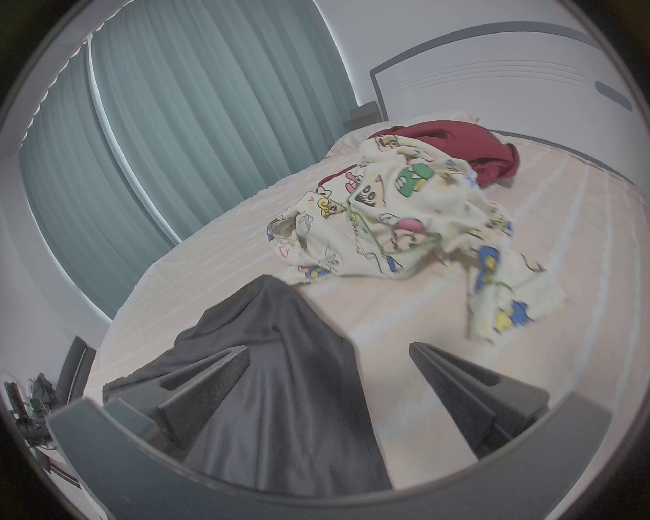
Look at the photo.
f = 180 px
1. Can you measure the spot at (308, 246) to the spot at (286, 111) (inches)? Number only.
52.3
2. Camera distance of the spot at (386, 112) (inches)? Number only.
35.4
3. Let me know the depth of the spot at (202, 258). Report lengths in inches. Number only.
19.2
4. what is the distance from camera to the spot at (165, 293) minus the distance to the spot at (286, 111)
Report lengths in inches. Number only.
-23.0
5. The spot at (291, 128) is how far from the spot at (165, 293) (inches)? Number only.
50.5
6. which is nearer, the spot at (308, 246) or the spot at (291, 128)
spot at (308, 246)
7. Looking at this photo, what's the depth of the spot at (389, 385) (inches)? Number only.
4.4
